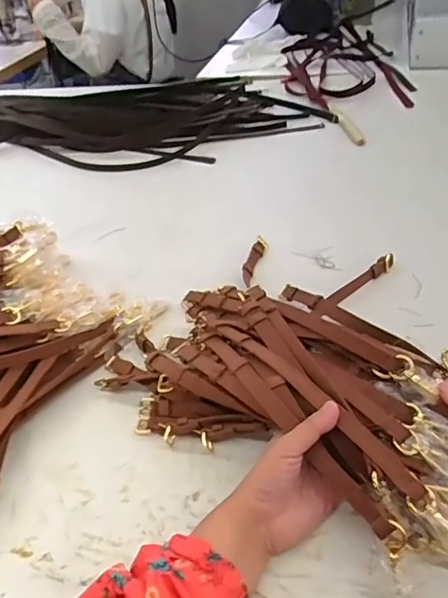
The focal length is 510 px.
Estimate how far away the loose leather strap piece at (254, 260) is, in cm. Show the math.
Edge pixels: (262, 237), (243, 283)
Actual span ≈ 7.1 cm
Span in the image = √((262 − 243)² + (283 − 237)²) = 50 px
Distance = focal length × actual span / span in the image = 510 × 7.1 / 50 = 72.4 cm
